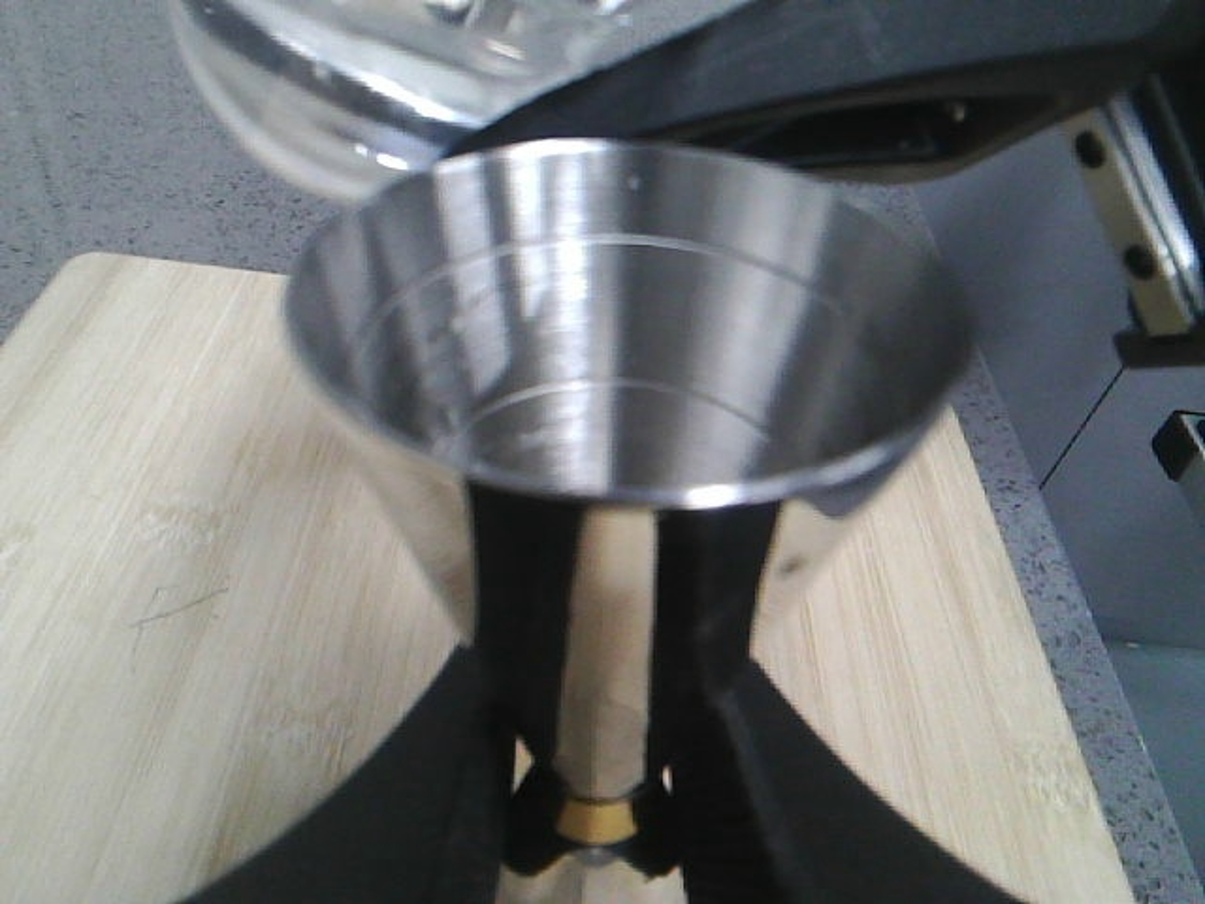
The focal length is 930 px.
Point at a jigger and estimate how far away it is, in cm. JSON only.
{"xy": [622, 375], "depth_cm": 10.5}
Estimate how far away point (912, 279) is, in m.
0.076
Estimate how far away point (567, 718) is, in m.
0.070
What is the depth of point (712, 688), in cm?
7.5
